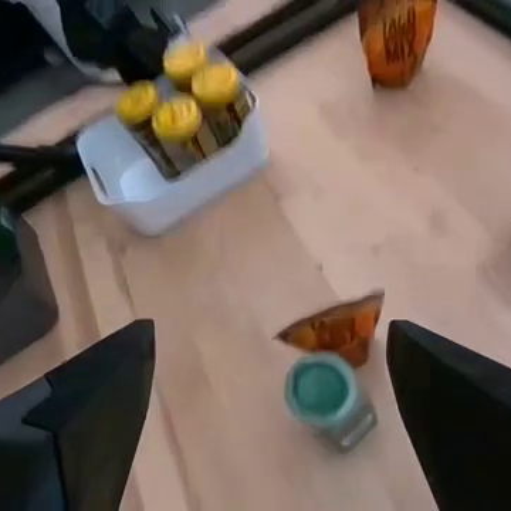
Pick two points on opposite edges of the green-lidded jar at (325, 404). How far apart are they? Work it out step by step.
Physical size ≈ 4.0 cm
Edge pixels: (306, 423), (354, 376)
Apparent size = sqrt((354 - 306)^2 + (423 - 376)^2) = 67 px
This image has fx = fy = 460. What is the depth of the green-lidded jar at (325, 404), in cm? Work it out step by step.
Depth = focal length * physical size / apparent size = 460 * 4.0 / 67 = 27.5 cm
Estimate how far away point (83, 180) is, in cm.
62.8
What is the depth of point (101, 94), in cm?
71.0
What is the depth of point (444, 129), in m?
0.465
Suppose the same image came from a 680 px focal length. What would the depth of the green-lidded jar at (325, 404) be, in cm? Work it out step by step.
Depth = focal length * physical size / apparent size = 680 * 4.0 / 67 = 40.6 cm
